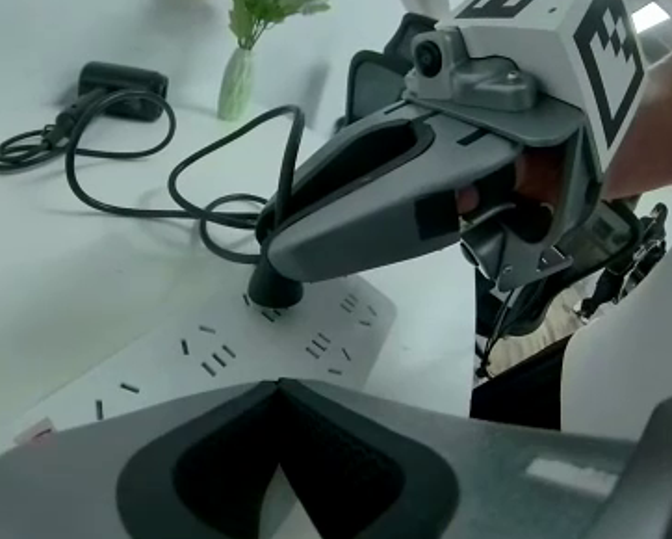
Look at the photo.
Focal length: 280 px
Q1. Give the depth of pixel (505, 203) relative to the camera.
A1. ~11.3 cm

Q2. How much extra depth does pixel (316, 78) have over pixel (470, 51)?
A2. ~71.1 cm

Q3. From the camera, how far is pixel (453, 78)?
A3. ~10.6 cm

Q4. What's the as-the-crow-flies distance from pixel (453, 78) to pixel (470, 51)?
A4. ~1.7 cm

